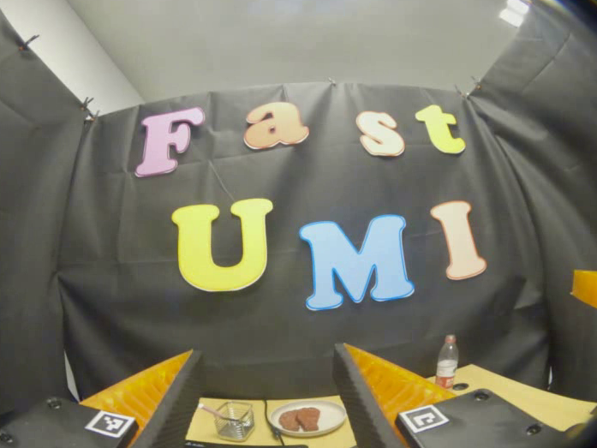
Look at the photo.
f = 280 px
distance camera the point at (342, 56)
~228.8cm
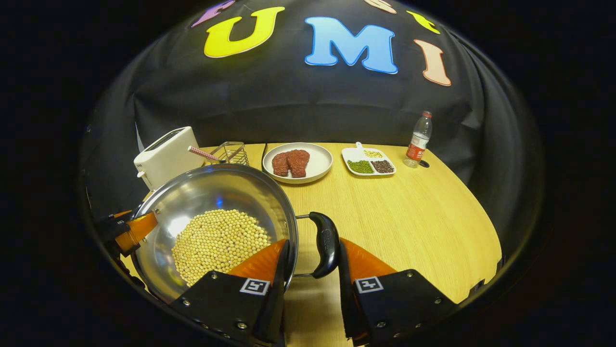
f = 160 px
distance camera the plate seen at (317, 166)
~46.7cm
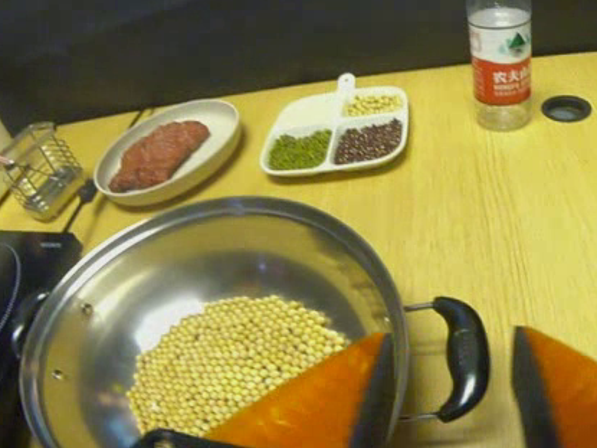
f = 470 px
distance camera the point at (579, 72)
~46.8cm
